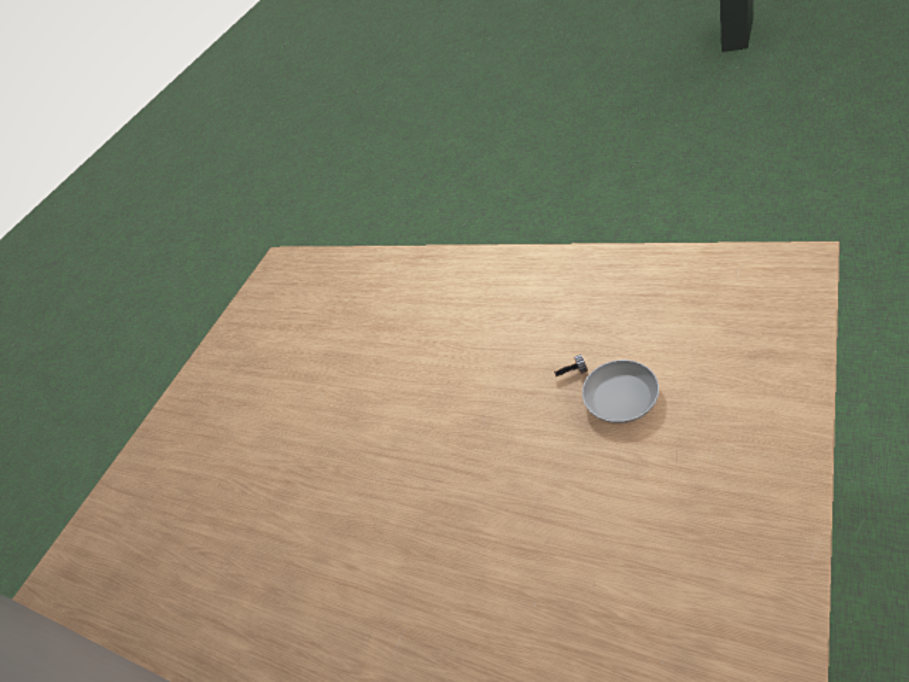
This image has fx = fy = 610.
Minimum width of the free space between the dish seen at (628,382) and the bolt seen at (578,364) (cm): 1.4
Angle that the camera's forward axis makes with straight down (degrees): 46
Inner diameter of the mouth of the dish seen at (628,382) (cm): 10.4
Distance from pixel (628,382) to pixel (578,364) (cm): 7.7
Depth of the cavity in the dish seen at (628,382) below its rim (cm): 1.9
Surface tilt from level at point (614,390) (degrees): 0
